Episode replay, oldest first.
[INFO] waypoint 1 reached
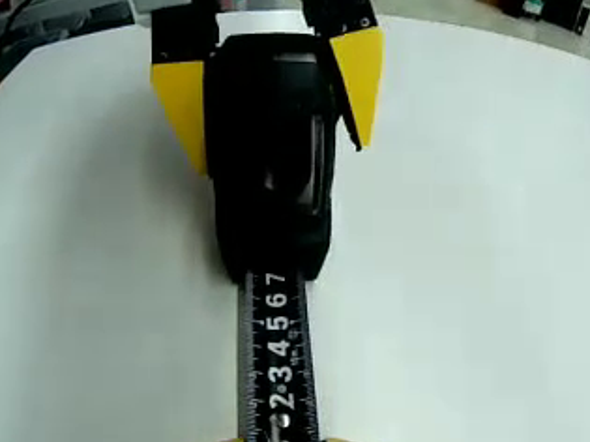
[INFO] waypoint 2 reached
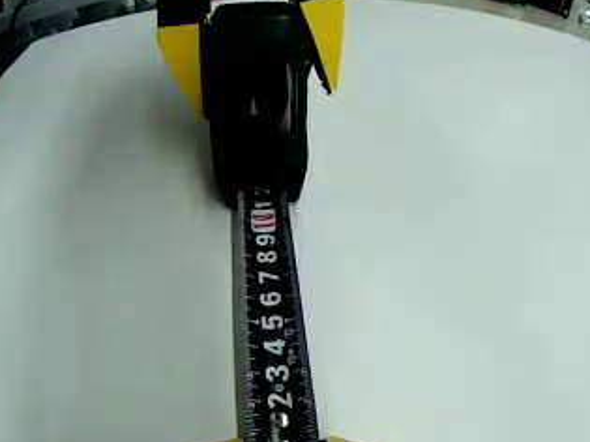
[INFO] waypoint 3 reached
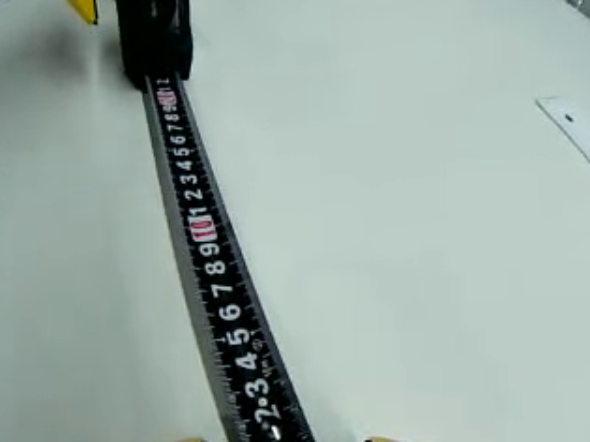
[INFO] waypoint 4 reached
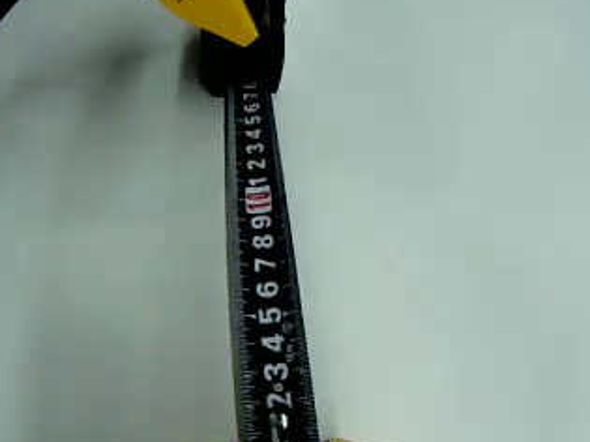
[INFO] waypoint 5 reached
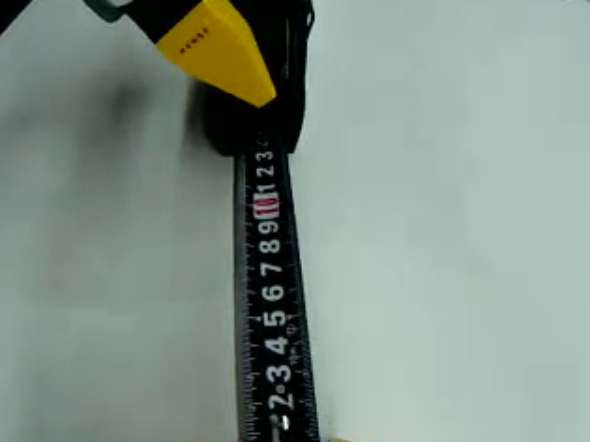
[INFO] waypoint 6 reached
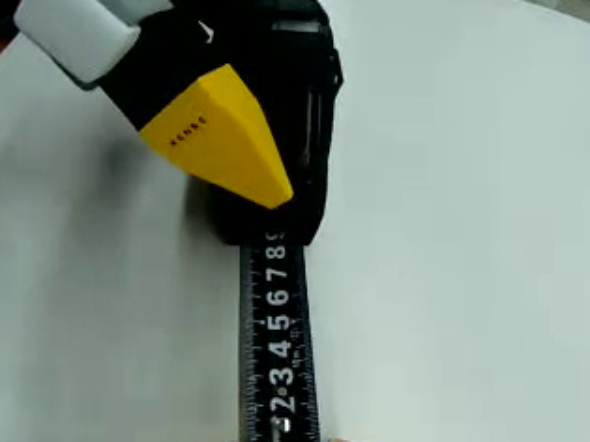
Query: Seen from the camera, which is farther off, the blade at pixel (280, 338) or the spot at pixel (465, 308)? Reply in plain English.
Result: the spot at pixel (465, 308)
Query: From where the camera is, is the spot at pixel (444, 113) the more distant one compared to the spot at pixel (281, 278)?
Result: yep
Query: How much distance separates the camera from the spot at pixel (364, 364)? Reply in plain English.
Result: 13.7 cm, roughly.
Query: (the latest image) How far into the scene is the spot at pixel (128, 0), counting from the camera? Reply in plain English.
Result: Depth: 8.1 cm.
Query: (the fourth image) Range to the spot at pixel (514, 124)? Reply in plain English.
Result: About 21.2 cm.
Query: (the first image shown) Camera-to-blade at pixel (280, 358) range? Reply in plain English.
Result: That's 13.0 cm.
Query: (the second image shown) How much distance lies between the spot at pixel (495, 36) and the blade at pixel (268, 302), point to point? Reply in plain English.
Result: ~45.6 cm
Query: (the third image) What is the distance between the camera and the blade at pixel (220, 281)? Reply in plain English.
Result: I'd say 14.7 cm.
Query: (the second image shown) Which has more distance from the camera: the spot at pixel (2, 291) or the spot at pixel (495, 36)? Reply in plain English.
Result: It's the spot at pixel (495, 36).
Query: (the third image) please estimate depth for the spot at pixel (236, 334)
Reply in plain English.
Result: Looks like 13.4 cm.
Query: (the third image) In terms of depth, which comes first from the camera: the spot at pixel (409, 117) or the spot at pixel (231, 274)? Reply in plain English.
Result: The nearer one is the spot at pixel (231, 274).
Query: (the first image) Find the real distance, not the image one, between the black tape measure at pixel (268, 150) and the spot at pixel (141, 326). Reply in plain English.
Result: My estimate is 8.7 cm.
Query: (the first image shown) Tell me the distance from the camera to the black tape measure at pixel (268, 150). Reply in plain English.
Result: That's 13.1 cm.
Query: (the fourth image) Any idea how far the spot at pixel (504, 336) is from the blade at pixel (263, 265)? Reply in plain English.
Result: Roughly 10.3 cm.
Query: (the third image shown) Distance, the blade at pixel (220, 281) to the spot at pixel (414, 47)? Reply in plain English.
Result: Close to 27.3 cm.
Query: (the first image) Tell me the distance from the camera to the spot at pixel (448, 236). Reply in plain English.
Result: 18.9 cm.
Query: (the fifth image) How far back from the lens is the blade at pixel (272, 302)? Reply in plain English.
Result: It's about 13.3 cm away.
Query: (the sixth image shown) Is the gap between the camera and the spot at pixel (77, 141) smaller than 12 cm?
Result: nope
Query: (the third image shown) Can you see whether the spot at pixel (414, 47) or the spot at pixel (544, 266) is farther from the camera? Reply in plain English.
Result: The spot at pixel (414, 47) is further.
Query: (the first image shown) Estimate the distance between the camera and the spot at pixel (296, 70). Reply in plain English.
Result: The depth is 12.9 cm.
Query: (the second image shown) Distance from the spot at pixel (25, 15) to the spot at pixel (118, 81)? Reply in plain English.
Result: 80.7 cm or so.
